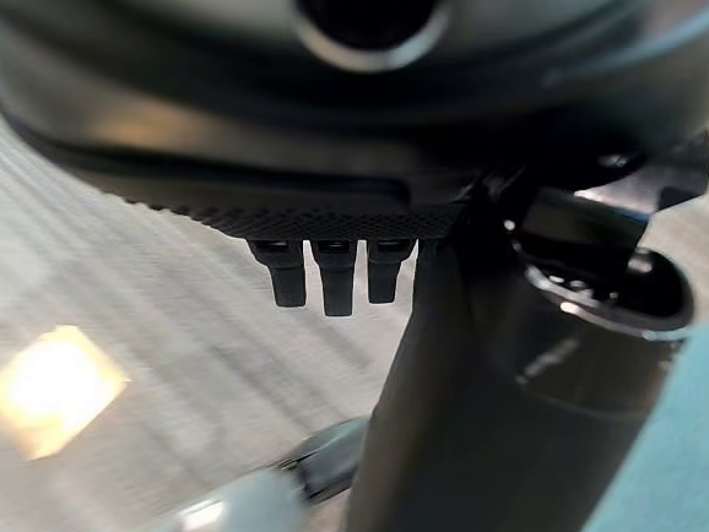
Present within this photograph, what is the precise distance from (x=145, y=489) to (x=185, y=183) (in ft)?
2.096

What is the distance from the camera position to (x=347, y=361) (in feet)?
1.962

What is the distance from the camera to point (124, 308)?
632 mm

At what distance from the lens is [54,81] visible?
5.5 centimetres

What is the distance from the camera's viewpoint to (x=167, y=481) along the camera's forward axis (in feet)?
1.760

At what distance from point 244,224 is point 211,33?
0.136 feet

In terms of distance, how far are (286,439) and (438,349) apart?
1.800 ft

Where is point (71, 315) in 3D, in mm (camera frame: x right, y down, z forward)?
(-467, 83, 630)

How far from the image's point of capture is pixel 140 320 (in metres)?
0.625

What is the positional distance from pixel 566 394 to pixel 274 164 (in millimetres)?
64

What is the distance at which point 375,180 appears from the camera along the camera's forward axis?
0.064 meters

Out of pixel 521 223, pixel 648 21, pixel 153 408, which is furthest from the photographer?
pixel 153 408

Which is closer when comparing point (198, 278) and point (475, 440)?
point (475, 440)

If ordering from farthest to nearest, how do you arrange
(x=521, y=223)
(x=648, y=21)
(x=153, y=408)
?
1. (x=153, y=408)
2. (x=521, y=223)
3. (x=648, y=21)

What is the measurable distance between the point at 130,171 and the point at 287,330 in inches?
22.26

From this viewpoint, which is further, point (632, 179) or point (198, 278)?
point (198, 278)

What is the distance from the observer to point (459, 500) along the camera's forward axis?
0.263 feet

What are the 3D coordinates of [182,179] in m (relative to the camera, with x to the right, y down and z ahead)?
(-0.029, -0.015, 0.065)

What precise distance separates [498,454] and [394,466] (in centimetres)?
2.8

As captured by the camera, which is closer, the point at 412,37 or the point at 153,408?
the point at 412,37

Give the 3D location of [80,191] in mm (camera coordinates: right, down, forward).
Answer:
(-499, -134, 701)

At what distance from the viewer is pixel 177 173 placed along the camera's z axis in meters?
0.064

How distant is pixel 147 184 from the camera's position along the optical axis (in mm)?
66
